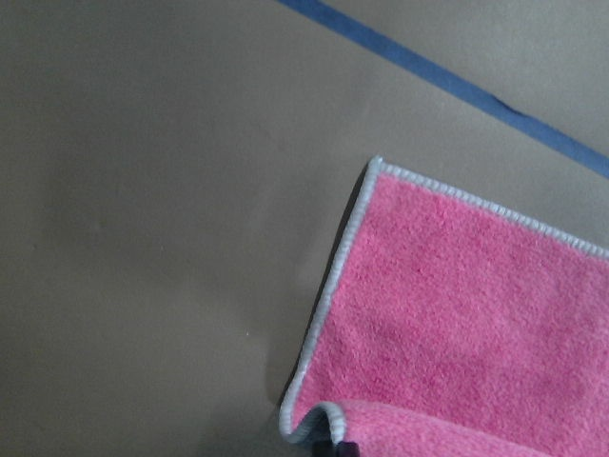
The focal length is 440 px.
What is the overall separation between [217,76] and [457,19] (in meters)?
0.12

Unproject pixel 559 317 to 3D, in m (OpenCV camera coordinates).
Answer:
(0.135, 0.046, 0.234)

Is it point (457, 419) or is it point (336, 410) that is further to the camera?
point (457, 419)

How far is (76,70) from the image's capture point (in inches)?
7.93

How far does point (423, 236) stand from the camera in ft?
0.73

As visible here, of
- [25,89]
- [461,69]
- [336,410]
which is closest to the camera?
[336,410]

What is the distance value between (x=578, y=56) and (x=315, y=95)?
144 mm

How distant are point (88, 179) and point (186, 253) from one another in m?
0.06

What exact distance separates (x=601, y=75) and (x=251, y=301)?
22.1cm

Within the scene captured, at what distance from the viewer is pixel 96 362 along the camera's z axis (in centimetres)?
20.6

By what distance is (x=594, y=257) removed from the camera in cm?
23.7

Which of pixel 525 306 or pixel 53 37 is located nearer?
pixel 53 37

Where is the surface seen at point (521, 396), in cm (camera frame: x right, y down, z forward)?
(11.4, 8.7, 23.2)

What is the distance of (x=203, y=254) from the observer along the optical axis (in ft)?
0.69

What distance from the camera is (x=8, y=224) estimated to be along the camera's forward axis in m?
0.20

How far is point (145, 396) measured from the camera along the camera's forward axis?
209 millimetres

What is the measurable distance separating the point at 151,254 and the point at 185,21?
0.11m

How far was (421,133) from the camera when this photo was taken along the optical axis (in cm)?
22.4

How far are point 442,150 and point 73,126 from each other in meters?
0.18

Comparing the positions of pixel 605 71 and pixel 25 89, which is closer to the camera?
pixel 25 89

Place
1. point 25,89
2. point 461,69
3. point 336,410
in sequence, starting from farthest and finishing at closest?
point 461,69
point 25,89
point 336,410

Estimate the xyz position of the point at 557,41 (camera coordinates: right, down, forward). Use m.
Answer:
(0.133, -0.100, 0.233)

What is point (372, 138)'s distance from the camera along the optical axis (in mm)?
221
